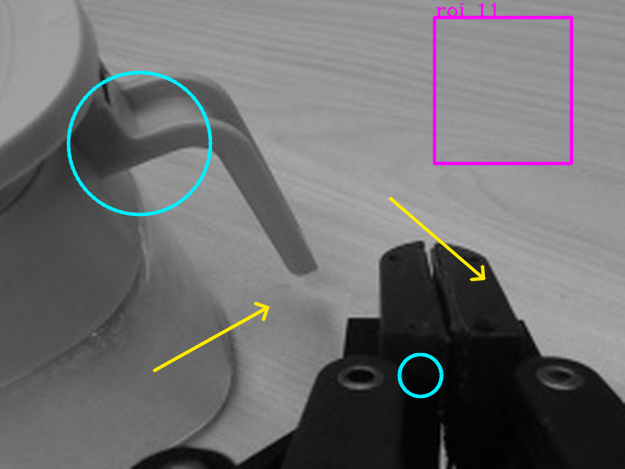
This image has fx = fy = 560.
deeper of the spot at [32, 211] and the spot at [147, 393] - The spot at [147, 393].
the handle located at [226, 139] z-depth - 13.1 centimeters.
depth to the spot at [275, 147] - 25.4 centimeters.
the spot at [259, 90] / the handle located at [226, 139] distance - 15.9 centimeters.
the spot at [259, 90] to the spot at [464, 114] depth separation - 4.1 centimeters.
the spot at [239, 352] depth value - 19.3 centimeters.
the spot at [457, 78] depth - 25.6 centimeters.
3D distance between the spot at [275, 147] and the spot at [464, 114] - 8.5 centimeters.
